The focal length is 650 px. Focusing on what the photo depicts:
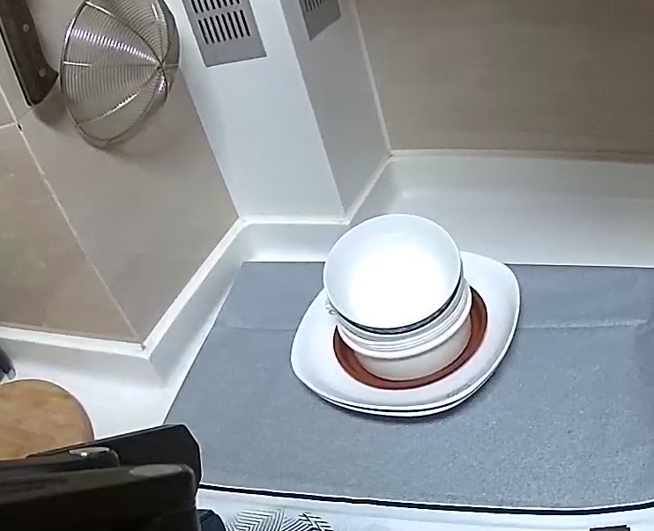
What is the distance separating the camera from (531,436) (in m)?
0.510

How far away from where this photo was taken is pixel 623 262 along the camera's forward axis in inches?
25.28

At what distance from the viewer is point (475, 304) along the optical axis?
2.031 feet

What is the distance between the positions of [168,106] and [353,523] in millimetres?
469

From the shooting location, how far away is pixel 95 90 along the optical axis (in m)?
0.562

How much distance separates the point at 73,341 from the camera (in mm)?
733

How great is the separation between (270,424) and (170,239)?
0.789 feet

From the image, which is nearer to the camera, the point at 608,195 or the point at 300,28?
the point at 300,28

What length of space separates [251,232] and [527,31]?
0.405 metres

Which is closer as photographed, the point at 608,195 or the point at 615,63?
the point at 615,63

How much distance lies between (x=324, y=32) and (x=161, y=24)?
182 mm

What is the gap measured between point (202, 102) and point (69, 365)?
1.145ft

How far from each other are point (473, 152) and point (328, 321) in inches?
11.73

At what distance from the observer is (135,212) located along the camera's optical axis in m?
0.665

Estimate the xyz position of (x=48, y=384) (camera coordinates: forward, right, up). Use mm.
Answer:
(750, -348, -133)

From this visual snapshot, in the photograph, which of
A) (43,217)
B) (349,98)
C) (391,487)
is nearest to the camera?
(391,487)

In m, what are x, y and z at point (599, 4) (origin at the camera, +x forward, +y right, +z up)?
(0.614, 0.273, 0.286)

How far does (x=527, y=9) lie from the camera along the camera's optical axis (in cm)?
65.2

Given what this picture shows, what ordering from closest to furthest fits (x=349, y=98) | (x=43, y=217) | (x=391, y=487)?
(x=391, y=487) → (x=43, y=217) → (x=349, y=98)

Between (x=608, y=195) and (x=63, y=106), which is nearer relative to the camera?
(x=63, y=106)

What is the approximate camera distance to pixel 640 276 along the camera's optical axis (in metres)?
0.613

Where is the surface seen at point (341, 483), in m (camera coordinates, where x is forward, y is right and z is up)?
(0.531, 0.009, -0.182)

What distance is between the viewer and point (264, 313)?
734 mm
